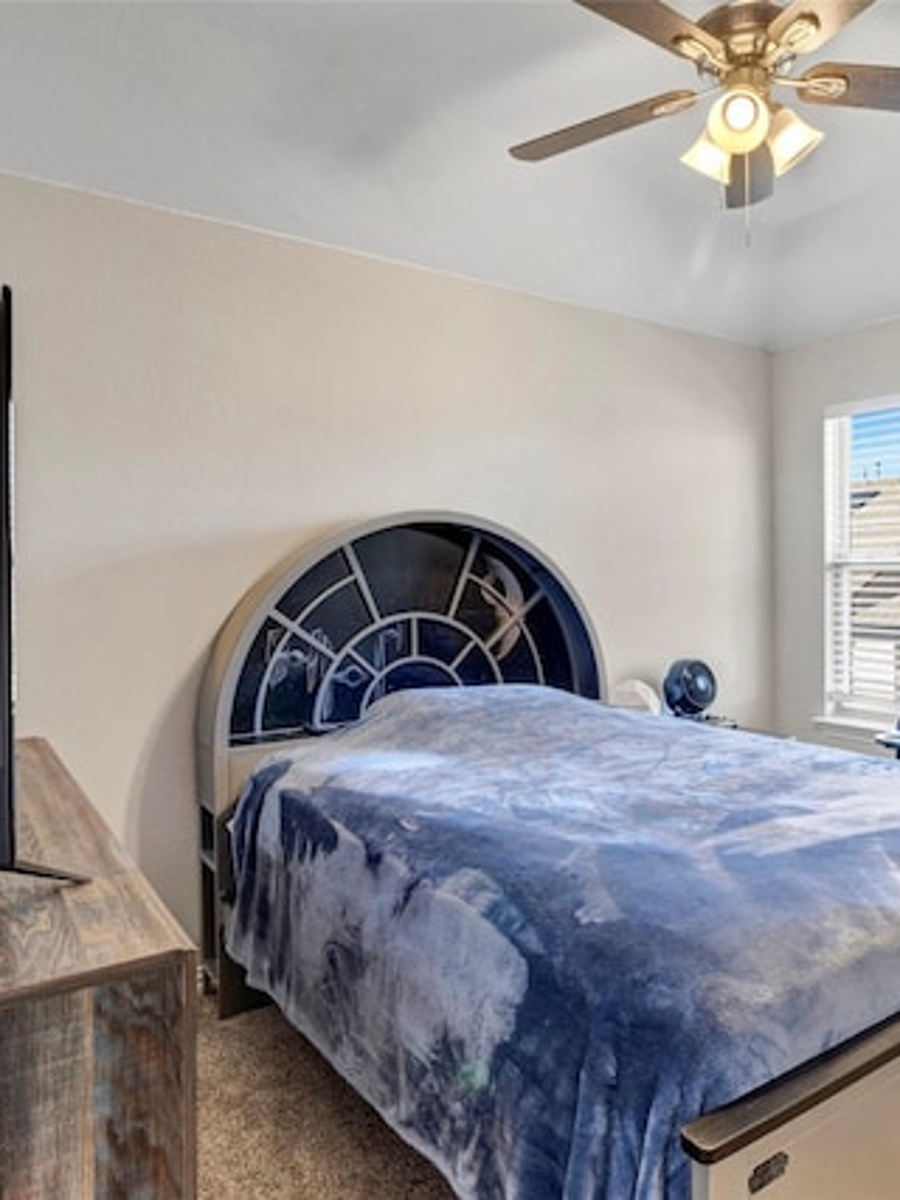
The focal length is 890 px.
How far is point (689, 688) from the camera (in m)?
3.953
